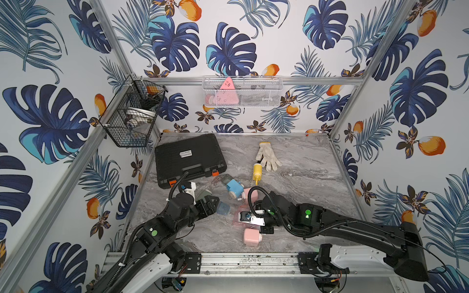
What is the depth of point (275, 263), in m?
0.772
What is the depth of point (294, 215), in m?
0.555
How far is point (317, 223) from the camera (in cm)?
49.8
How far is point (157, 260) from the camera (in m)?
0.624
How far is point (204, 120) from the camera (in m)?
1.206
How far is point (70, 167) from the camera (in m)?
0.594
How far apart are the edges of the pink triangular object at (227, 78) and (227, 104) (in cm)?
12.8
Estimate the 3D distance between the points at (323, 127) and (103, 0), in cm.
131.1
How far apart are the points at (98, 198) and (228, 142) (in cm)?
73.3
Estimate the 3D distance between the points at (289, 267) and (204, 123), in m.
0.929
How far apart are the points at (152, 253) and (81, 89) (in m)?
0.567
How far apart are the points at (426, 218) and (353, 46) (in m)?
0.758
